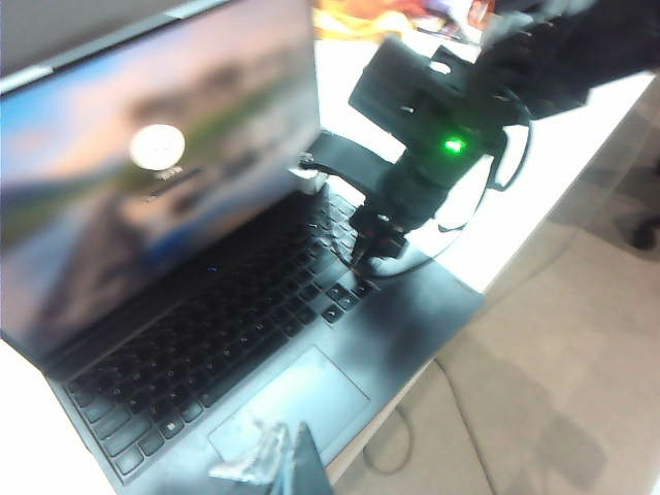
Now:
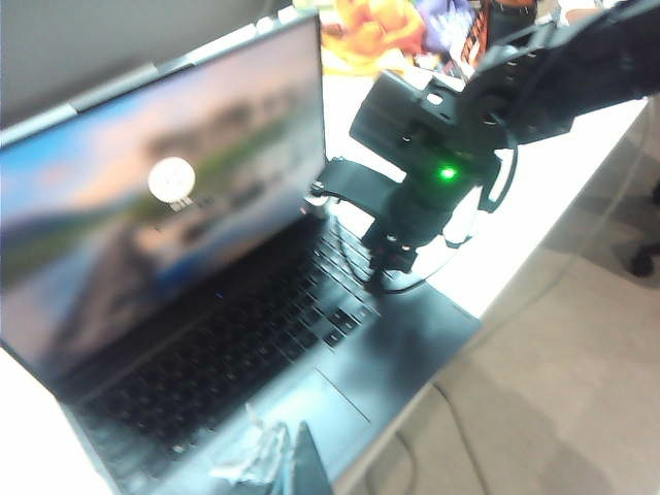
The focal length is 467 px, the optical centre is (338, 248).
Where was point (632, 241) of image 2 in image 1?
[635, 214]
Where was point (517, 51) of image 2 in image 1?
moved
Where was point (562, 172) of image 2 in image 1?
[570, 141]
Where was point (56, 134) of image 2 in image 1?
[30, 95]
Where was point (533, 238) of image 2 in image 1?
[539, 210]
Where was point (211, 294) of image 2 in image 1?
[205, 268]
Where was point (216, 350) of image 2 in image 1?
[210, 325]
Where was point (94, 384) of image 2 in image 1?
[84, 360]
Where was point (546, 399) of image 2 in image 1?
[543, 372]
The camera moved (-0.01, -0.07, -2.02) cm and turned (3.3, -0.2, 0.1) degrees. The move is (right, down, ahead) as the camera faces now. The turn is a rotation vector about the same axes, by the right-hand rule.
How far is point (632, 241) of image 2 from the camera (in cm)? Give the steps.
Match in image 1: (635, 214)
Lens distortion: small
Without the rotation = (635, 214) rotated by (-3.3, 0.2, -0.1) degrees = (636, 240)
Shift in x = 636 - 632 = 4 px, too small to triangulate
Estimated depth ≈ 157.9 cm
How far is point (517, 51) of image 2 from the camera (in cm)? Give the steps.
Match in image 1: it moved, so can't triangulate
Estimated depth ≈ 31.5 cm
